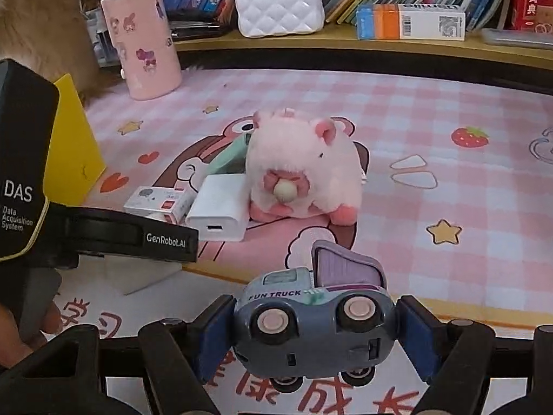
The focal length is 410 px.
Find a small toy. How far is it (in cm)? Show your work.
Location: (300, 325)
Endpoints: (233, 323), (394, 307)
Size in pixels = sqrt((394 - 233)^2 + (323 - 307)^2) = 162 px
Actual size: about 5.0 cm
Depth = focal length * actual size / size in pixels = 410 * 5.0 / 162 = 12.7 cm
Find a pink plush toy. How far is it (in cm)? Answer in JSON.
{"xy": [303, 169], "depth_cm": 23.7}
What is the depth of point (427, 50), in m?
0.49
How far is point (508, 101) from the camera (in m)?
0.43
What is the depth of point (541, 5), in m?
0.46
